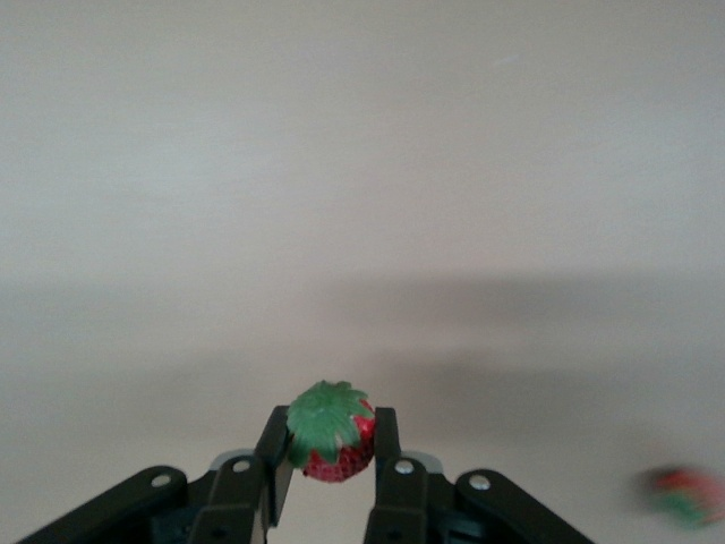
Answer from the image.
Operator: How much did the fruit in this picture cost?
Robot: I can't tell its price from the photo.
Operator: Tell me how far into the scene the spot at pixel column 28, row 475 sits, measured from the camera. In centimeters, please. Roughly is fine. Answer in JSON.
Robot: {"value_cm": 29}
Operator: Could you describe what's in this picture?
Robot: A black two-fingered gripper holds a red strawberry with a green leafy top against a plain pale surface, and another blurry red and green item is at the lower right.
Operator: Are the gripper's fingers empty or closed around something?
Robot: They are closed around a strawberry.
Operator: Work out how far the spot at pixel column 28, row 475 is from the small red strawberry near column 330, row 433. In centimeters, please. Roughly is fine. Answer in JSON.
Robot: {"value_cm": 27}
